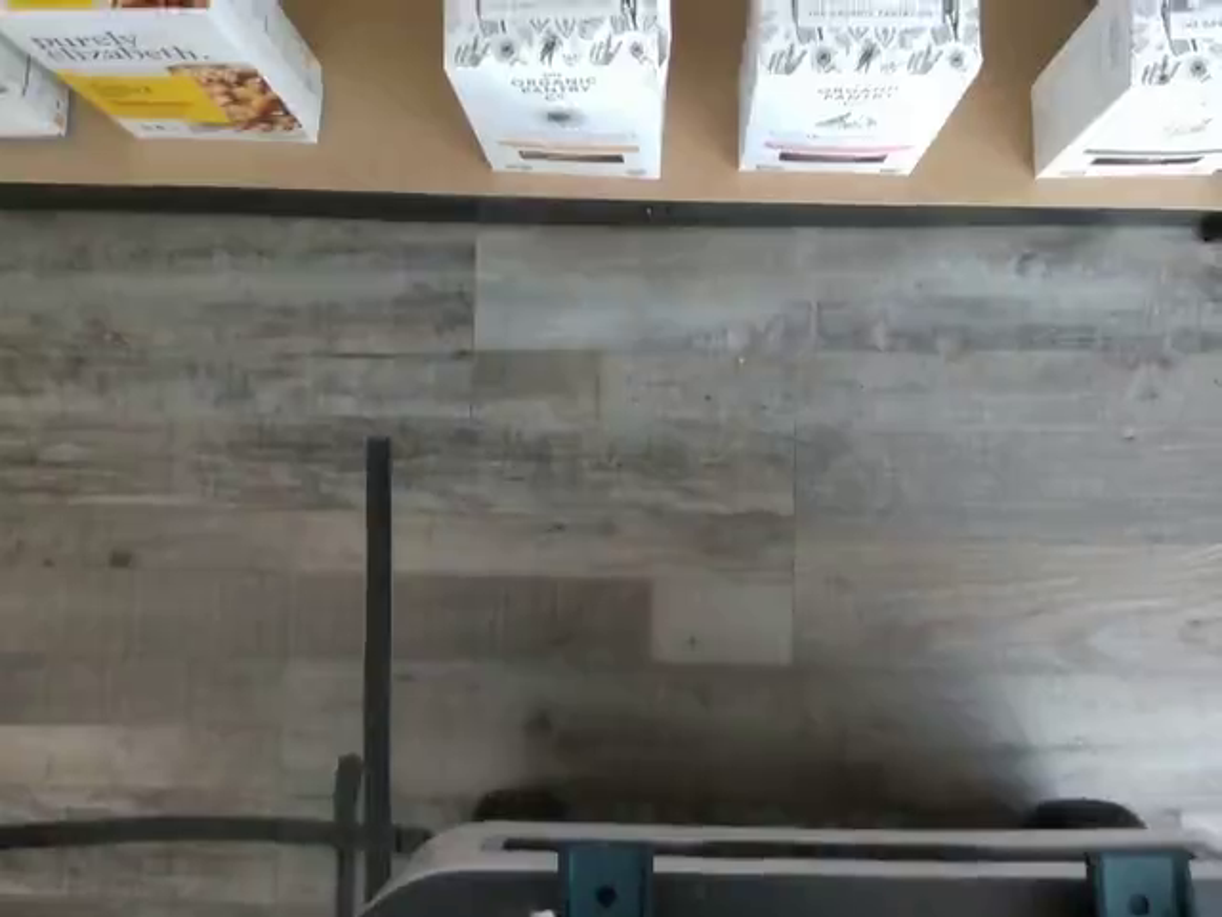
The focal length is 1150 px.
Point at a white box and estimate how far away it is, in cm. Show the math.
Location: (554, 88)
Edge pixels: (453, 89), (665, 89)
Size in the image = 665 - 453 = 212 px
Physical size ≈ 12.2 cm
Distance from the camera = focal length * physical size / size in the image = 1150 * 12.2 / 212 = 66.2 cm
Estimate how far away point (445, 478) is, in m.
0.877
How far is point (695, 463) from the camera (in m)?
0.869
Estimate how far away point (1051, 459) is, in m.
0.860
